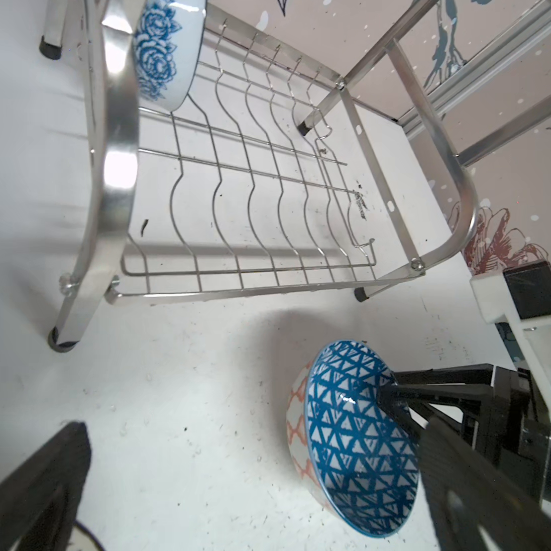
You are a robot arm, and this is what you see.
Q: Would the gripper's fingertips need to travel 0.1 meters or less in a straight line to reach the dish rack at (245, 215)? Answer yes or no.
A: No.
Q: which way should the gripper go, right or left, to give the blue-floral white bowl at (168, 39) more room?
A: Right.
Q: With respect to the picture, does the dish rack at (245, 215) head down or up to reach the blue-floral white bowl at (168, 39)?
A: Up.
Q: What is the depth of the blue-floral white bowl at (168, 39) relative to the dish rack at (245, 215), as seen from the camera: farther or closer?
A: Closer.
